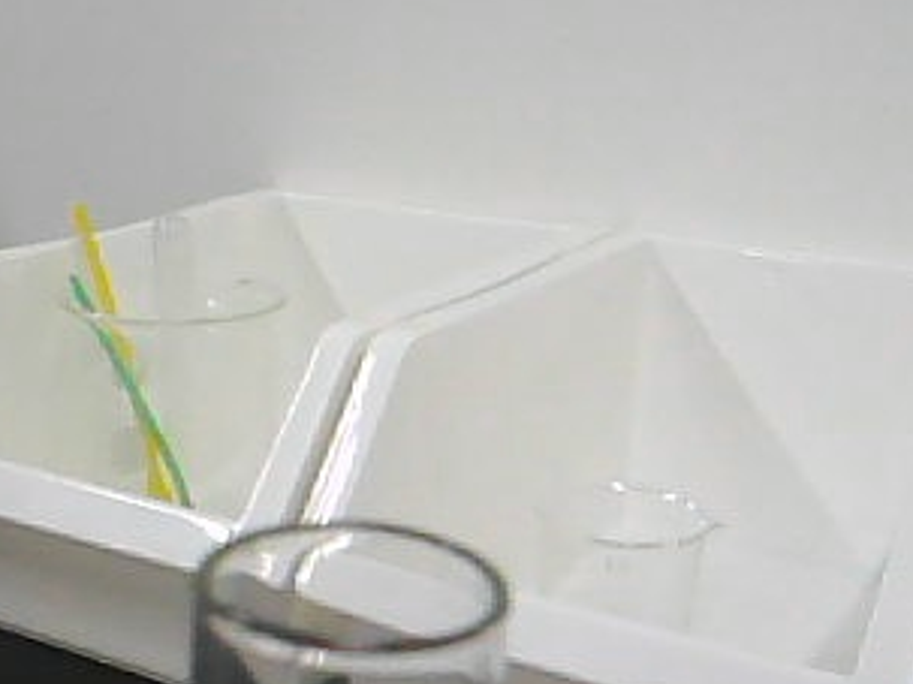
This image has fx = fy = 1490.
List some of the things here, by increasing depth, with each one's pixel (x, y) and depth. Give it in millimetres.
- clear glass: [625, 549]; 499 mm
- clear glass: [203, 372]; 542 mm

